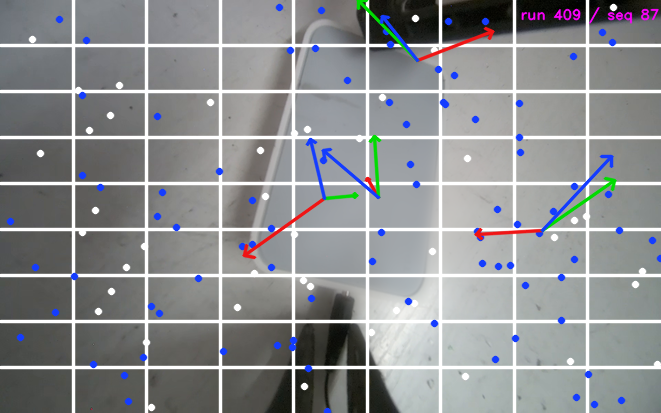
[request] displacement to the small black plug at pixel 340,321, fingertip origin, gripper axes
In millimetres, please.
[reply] right: 5 millimeters / up: 5 millimeters / forward: 2 millimeters
